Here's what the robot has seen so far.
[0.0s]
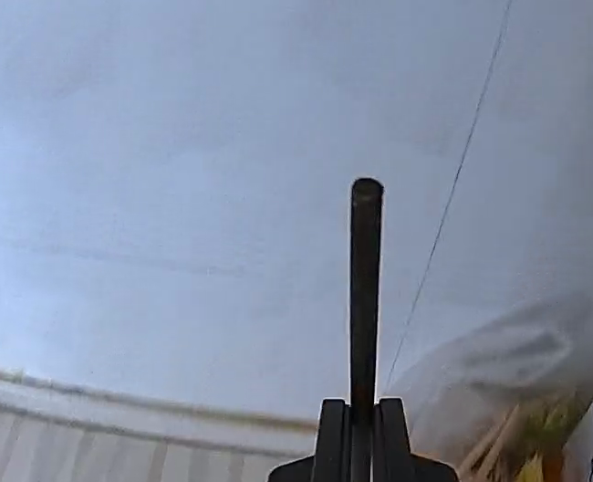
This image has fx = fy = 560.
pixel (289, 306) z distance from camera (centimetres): 43.4
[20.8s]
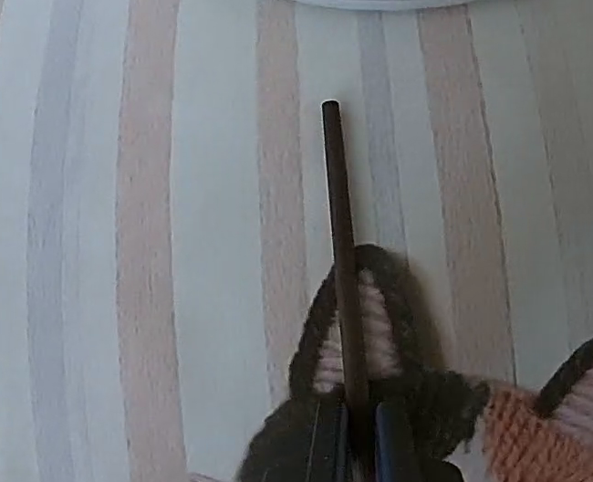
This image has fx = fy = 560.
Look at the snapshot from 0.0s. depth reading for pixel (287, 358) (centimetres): 47.1
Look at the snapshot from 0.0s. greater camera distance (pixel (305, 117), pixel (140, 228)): pixel (140, 228)
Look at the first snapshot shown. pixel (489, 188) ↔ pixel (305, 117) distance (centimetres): 13.0
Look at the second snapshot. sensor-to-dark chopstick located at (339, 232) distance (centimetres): 15.4
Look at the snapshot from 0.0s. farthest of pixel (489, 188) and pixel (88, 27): pixel (489, 188)
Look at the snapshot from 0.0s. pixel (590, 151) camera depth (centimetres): 32.8
